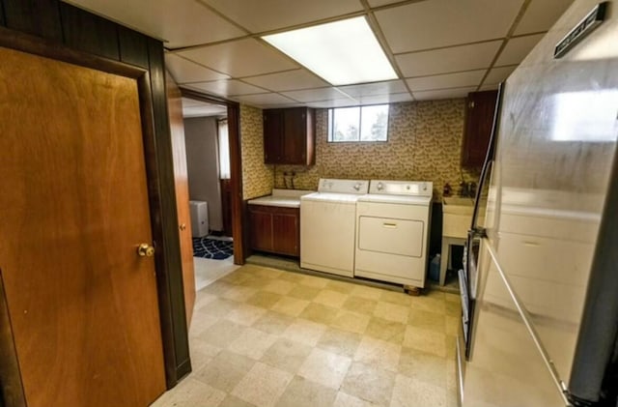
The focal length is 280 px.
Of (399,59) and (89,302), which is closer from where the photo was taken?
(89,302)

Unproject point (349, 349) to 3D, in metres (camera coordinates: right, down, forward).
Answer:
(0.32, 1.15, 2.22)

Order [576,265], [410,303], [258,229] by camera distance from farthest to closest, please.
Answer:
[258,229], [410,303], [576,265]

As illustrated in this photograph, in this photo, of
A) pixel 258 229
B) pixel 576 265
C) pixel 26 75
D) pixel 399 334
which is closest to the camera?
pixel 576 265

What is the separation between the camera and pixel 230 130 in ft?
11.8

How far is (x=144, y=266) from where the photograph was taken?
1.65 meters

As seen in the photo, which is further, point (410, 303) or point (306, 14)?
point (410, 303)

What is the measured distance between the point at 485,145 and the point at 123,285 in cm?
343

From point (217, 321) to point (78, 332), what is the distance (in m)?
1.38

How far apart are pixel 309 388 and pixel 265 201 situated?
8.14 feet

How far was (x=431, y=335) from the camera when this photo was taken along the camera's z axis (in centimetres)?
238

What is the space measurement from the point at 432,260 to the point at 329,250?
1.21m

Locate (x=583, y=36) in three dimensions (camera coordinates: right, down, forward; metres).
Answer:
(0.44, -0.27, 0.45)

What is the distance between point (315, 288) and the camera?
10.6 feet

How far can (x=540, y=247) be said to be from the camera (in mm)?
577

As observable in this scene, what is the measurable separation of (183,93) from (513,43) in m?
2.68

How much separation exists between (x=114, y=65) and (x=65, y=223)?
797mm

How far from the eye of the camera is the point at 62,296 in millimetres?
1258

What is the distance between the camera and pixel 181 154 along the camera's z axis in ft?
7.89

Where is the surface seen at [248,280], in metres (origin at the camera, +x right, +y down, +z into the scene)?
(-0.73, 0.94, 3.42)

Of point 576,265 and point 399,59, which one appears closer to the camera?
point 576,265

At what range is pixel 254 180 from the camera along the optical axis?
4.05 metres

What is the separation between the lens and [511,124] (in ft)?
3.05
